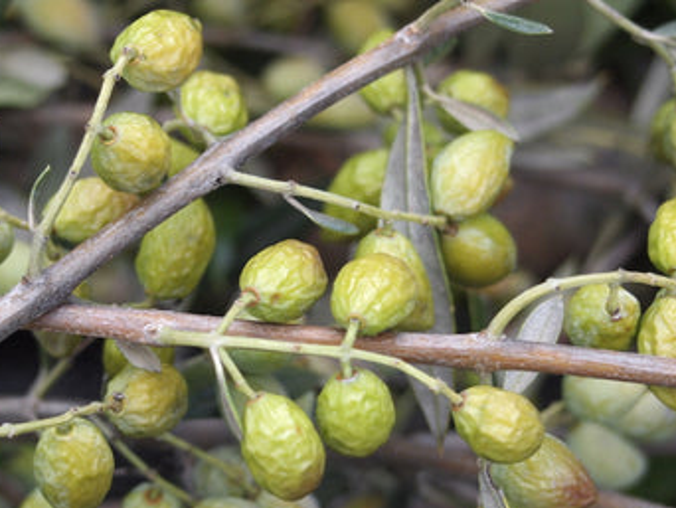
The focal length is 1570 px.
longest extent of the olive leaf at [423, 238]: 70mm
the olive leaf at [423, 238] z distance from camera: 290mm
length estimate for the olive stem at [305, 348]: 50mm
